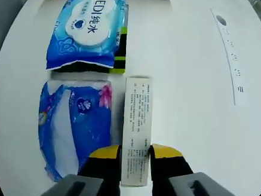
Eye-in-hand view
- the long white carton @ (137, 122) how wide
Answer in mm.
= 26
- Say how far the long white carton @ (137, 122) is from the white paper strip @ (229, 51). Answer in mm.
= 307
- closer one? the long white carton @ (137, 122) / the white paper strip @ (229, 51)
= long white carton
